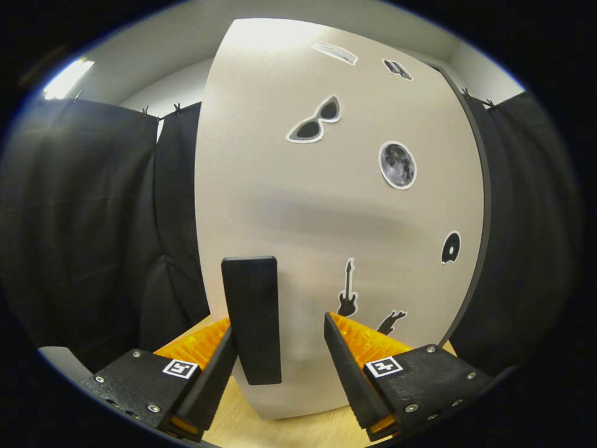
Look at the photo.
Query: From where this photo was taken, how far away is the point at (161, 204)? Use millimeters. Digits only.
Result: 940
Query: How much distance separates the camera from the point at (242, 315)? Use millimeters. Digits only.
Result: 117
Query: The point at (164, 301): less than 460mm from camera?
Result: Nope
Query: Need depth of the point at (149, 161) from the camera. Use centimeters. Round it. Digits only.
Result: 91
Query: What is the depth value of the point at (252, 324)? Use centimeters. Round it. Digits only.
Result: 12
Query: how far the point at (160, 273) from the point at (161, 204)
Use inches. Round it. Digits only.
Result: 17
